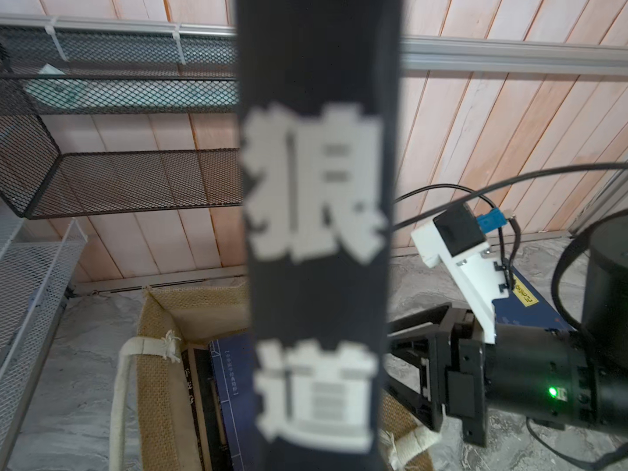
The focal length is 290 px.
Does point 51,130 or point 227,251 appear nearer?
point 51,130

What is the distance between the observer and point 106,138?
0.40 meters

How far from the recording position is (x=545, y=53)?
398mm

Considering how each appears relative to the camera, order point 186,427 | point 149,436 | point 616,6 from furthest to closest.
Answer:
point 616,6
point 186,427
point 149,436

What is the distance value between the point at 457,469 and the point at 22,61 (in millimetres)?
667

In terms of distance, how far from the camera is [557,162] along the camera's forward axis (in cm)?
60.1

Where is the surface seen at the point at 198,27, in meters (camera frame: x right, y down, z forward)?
(-0.122, -0.207, 0.319)

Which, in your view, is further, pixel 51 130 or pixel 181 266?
pixel 181 266

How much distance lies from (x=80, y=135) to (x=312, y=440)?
0.48m

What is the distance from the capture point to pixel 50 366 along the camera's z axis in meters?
0.45

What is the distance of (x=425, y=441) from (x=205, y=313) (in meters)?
0.23

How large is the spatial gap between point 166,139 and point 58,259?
0.645 feet

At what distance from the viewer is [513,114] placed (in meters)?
0.51

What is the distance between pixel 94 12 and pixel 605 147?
2.871 ft

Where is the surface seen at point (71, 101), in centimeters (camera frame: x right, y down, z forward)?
(-19.5, -10.0, 24.2)

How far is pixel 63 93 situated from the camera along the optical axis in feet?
0.78

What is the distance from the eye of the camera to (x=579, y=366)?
6.76 inches

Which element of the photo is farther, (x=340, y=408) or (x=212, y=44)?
(x=212, y=44)

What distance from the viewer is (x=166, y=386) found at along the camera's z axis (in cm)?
24.7

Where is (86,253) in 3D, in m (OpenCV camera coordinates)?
(-0.390, 0.030, 0.515)

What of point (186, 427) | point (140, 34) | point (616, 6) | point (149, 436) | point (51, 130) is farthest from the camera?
point (616, 6)

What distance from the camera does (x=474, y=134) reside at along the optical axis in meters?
0.52

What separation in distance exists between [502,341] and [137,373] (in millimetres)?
277
